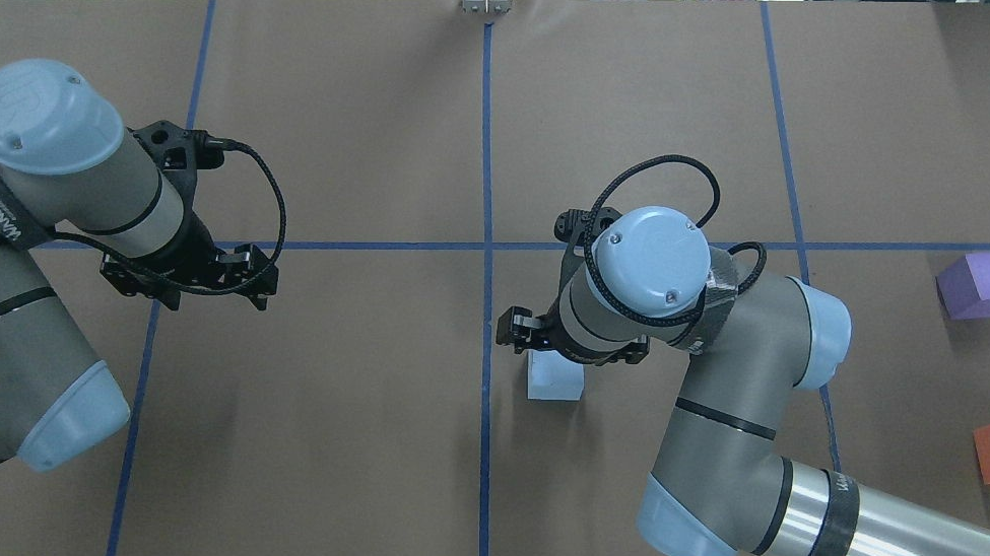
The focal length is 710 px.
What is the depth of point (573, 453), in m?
0.808
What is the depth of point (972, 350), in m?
0.857
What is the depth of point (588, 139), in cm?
95.9
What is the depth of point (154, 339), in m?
0.853
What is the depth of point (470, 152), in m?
0.948
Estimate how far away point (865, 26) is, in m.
1.028
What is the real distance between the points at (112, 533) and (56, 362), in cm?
37.5
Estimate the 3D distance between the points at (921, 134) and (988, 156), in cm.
8.8
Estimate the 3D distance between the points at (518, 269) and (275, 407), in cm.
33.4
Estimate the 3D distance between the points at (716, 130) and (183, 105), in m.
0.730
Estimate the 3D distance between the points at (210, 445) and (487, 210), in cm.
43.8
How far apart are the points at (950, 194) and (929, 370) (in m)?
0.257
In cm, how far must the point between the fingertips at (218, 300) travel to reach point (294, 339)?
12.7
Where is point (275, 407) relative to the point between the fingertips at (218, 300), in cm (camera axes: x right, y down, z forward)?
3.4, 12.0, 8.0
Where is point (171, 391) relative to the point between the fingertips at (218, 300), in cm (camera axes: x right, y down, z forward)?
-8.9, 10.2, 8.4
